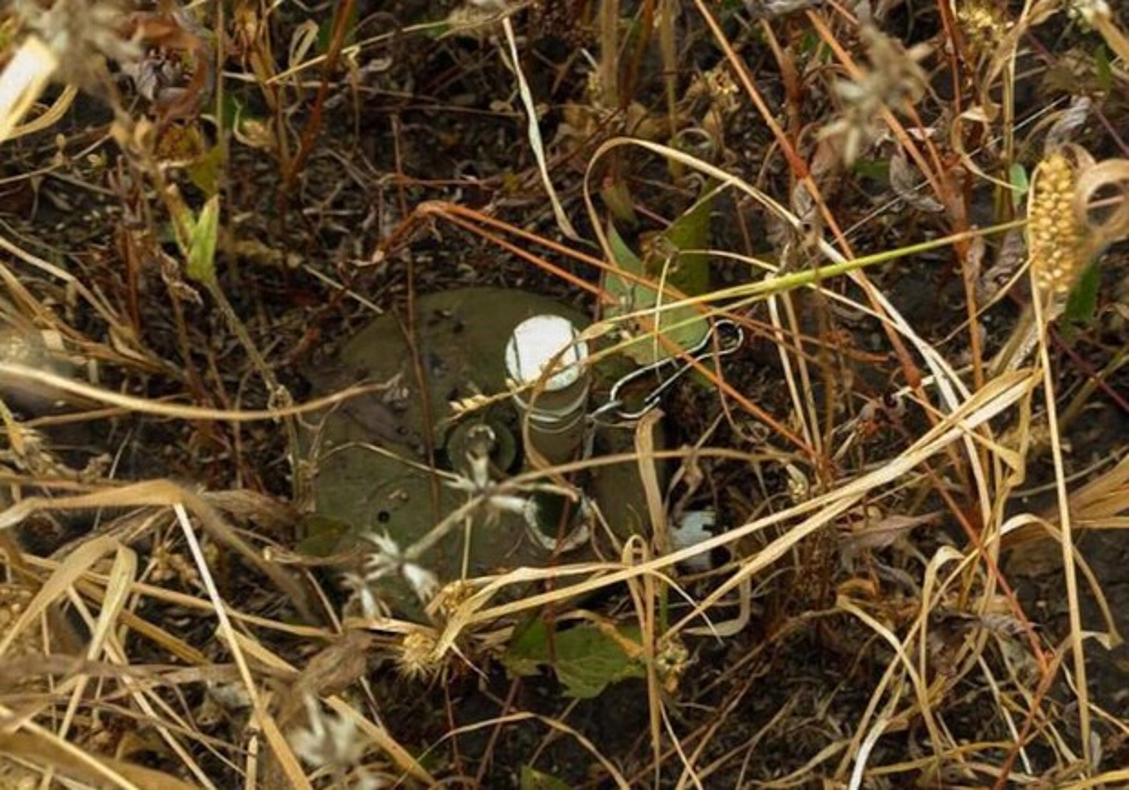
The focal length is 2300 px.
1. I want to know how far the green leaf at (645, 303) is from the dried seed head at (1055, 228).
Around 21.3 centimeters.
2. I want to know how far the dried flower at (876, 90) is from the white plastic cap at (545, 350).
Around 23.8 centimeters.
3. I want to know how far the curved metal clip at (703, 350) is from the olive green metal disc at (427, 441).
Around 11.9 centimeters.
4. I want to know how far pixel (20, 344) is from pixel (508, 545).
Around 21.0 centimeters.
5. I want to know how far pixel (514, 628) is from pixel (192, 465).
Around 17.8 centimeters.
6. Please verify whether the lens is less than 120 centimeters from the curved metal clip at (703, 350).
yes
